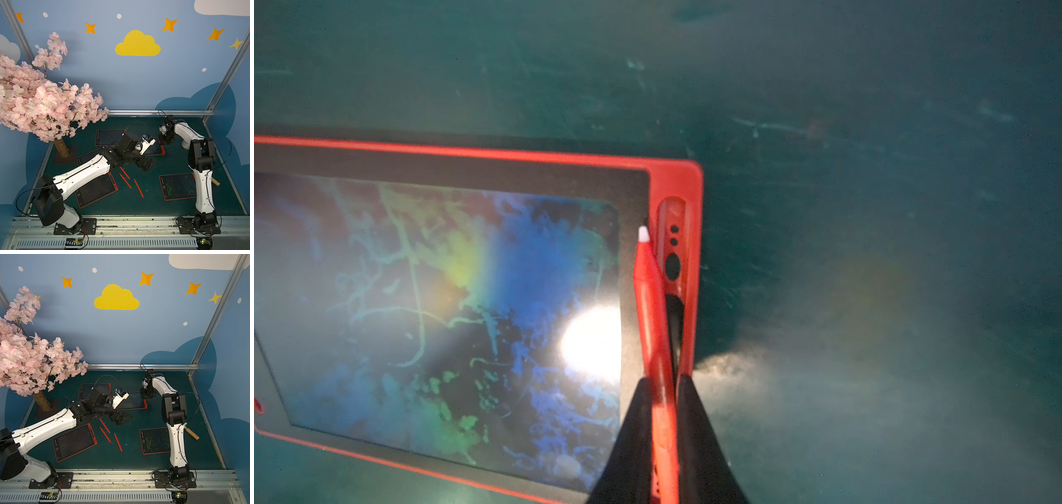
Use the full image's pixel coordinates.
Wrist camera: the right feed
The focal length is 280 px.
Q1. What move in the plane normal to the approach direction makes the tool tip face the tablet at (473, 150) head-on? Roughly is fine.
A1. Left by 2 inches and up by 3 inches.

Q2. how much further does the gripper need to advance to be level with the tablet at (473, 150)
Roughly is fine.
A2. 1 inch.

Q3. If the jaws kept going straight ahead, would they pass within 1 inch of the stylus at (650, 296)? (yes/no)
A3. No.

